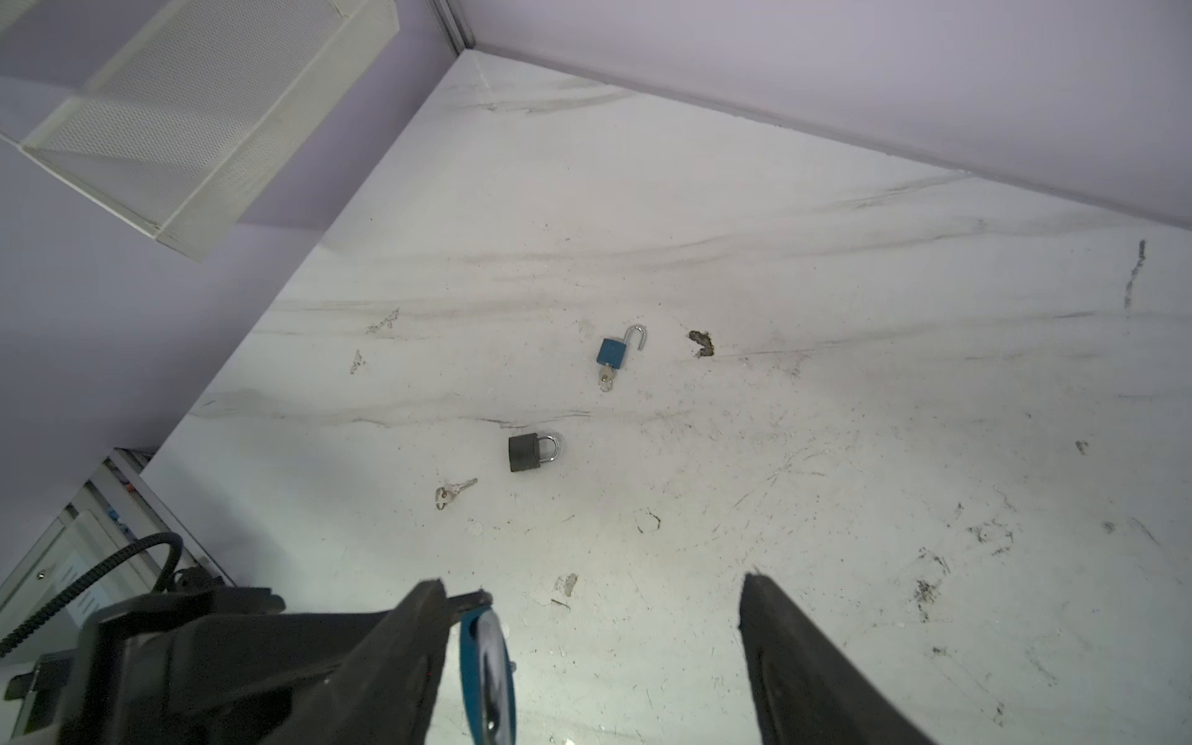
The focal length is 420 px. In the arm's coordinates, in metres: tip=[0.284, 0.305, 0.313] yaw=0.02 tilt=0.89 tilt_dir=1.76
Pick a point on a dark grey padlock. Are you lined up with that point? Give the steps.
Dark grey padlock: at (528, 459)
Where the gripper would land if lowered vertically: (656, 565)
Error right in the image ≈ -0.115 m
Error up in the image ≈ 0.088 m
Image right, in the arm's axes = (cos(yaw), sin(yaw)) = (cos(0.02), sin(0.02)) = (1.000, 0.020)
Image up, in the arm's axes = (-sin(yaw), cos(yaw)) = (-0.020, 1.000)
Move = error right × image right + error up × image up = -0.115 × (1.000, 0.020) + 0.088 × (-0.020, 1.000) = (-0.117, 0.086) m
New position = tip + move = (0.284, 0.305) + (-0.117, 0.086) = (0.167, 0.391) m
Length of the move = √((-0.117)² + 0.086²) = 0.145 m
Lined up (within 0.02 m)? 0.145 ≥ 0.02, so no
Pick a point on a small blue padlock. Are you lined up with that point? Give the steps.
Small blue padlock: at (610, 358)
Where the gripper would land if lowered vertically: (656, 565)
Error right in the image ≈ -0.032 m
Error up in the image ≈ 0.180 m
Image right, in the arm's axes = (cos(yaw), sin(yaw)) = (cos(0.02), sin(0.02)) = (1.000, 0.020)
Image up, in the arm's axes = (-sin(yaw), cos(yaw)) = (-0.020, 1.000)
Move = error right × image right + error up × image up = -0.032 × (1.000, 0.020) + 0.180 × (-0.020, 1.000) = (-0.036, 0.179) m
New position = tip + move = (0.284, 0.305) + (-0.036, 0.179) = (0.248, 0.484) m
Length of the move = √((-0.036)² + 0.179²) = 0.183 m
Lined up (within 0.02 m)? 0.183 ≥ 0.02, so no
